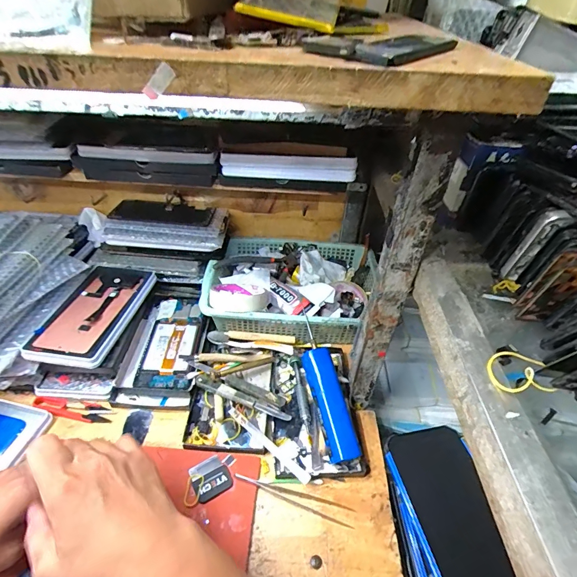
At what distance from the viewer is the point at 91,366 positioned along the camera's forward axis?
0.433m

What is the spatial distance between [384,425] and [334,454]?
0.191m

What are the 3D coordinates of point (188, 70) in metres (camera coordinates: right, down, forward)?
(-0.050, -0.109, 0.181)

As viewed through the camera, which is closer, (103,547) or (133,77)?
(133,77)

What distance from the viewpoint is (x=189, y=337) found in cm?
51.9

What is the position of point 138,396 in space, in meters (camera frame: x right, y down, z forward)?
(-0.193, 0.139, 0.467)

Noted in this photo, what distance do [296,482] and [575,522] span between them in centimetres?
27.7

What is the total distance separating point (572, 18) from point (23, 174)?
0.657 m

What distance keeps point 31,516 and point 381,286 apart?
35.9 cm

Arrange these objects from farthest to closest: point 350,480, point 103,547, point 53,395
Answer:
point 53,395 > point 350,480 > point 103,547

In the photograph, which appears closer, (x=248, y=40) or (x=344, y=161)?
(x=248, y=40)

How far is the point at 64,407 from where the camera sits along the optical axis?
1.471ft

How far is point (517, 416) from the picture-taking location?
227 millimetres

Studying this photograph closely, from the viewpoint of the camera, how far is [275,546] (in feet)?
1.184

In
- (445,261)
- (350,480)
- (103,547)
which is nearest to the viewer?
(103,547)

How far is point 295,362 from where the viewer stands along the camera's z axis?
509mm

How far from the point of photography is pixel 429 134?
26.7 cm

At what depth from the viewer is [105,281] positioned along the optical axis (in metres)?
0.538

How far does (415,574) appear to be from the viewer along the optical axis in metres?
0.356

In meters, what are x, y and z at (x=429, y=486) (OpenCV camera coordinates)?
(0.160, 0.225, 0.412)

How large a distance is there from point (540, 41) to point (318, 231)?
370mm

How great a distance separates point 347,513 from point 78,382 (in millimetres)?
360

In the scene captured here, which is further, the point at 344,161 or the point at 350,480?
the point at 344,161
